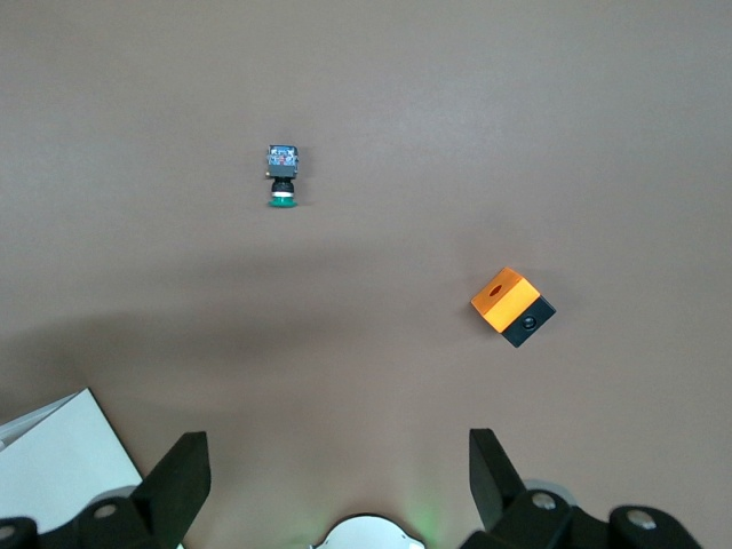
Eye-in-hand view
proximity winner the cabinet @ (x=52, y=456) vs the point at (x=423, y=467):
The cabinet @ (x=52, y=456)
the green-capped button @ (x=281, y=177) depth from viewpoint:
0.59 metres
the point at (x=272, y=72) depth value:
0.58 metres
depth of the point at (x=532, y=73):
0.57 metres
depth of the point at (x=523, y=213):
0.62 metres
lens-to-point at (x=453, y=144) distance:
0.60 metres
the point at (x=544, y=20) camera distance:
0.56 metres
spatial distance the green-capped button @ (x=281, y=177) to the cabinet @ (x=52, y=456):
0.47 metres
